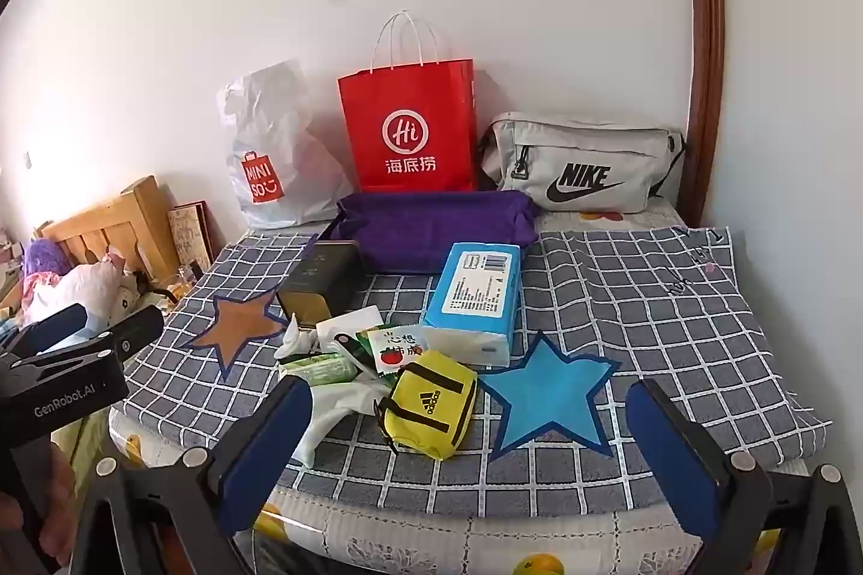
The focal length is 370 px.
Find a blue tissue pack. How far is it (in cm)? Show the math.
Location: (474, 298)
Opposite edges: (432, 296), (515, 307)
Apparent span = sqrt((515 - 432)^2 + (307 - 296)^2) = 84 px
Actual span ≈ 9.4 cm
Distance = focal length * actual span / apparent span = 370 * 9.4 / 84 = 41.4 cm
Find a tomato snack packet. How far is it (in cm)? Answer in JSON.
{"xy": [396, 349], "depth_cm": 38.2}
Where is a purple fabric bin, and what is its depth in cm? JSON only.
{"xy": [438, 228], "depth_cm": 63.2}
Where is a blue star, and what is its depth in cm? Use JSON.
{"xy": [546, 394], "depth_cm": 35.5}
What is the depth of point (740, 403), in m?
0.302
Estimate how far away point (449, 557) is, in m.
0.235
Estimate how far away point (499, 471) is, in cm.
29.2
